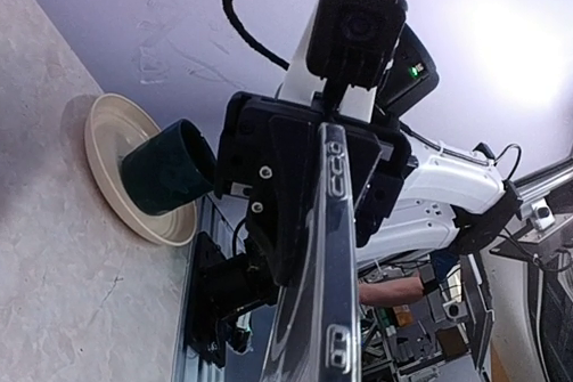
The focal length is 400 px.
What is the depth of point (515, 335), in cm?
425.6
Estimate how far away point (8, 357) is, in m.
0.22
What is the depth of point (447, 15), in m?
0.47
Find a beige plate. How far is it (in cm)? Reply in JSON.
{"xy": [117, 124], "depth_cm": 45.6}
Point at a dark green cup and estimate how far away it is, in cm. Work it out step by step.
Location: (169, 172)
Opposite edges: (150, 139), (188, 202)
Apparent size = sqrt((188 - 150)^2 + (202 - 139)^2) = 74 px
Actual size: about 8.2 cm
Distance from the camera = focal length * actual size / apparent size = 400 * 8.2 / 74 = 44.3 cm
